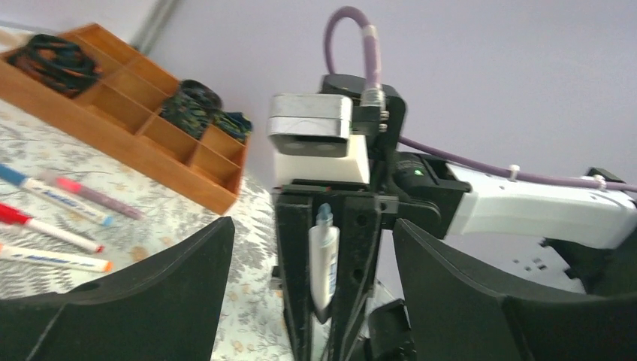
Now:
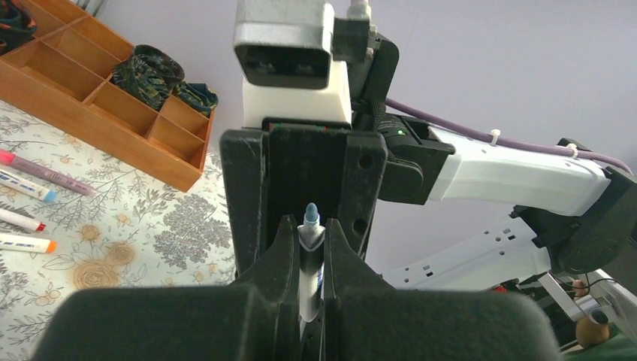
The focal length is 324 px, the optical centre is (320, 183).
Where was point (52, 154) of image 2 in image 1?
[110, 182]
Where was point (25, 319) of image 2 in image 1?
hidden
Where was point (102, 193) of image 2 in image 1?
[150, 217]
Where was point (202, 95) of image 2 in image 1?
[238, 122]
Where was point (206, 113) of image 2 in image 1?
[242, 140]
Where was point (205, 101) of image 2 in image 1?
[241, 128]
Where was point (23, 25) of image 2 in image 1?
[91, 71]
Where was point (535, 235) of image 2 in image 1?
[567, 266]
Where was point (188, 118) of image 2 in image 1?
[225, 145]
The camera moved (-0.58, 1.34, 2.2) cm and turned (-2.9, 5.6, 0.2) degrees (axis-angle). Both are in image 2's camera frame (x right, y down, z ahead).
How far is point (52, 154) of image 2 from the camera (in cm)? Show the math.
Same point in image 1: (110, 182)
Lens distortion: small
Corrected for the turn = (110, 182) rotated by (2.9, -5.6, -0.2) degrees = (61, 166)
Disparity in y = 166 - 154 = 12 px
Pixels from centre = 166 - 183 = -17 px
Depth = (focal length * move down - pixels from centre * move ahead) / disparity = (324 * 1.34 - (-17) * 2.2) / 12 = (434.16 - (-37.4)) / 12 = 471.56 / 12 = 39.3 cm
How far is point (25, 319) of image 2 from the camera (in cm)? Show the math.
Same point in image 1: hidden, so can't triangulate
Depth ~ 26.5 cm
